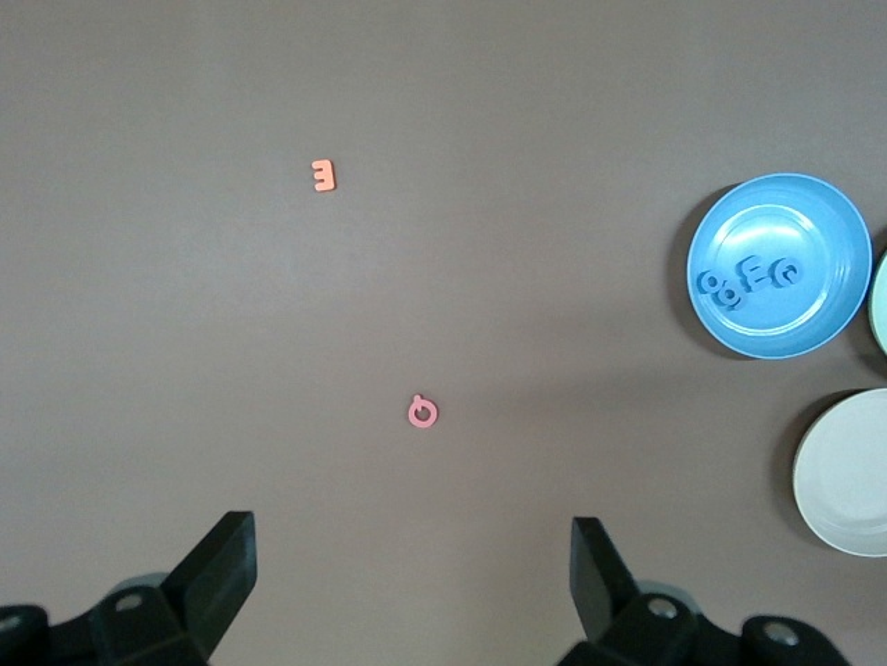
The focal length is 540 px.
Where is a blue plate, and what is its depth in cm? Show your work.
Pixel: (780, 250)
Endpoints: (779, 174), (779, 358)
Apparent size = 358 - 174 = 184 px
Physical size ≈ 19.7 cm
Depth = focal length · physical size / apparent size = 540 · 19.7 / 184 = 57.8 cm
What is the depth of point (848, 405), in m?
0.598
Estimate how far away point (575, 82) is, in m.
0.573
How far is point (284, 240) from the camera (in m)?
0.593
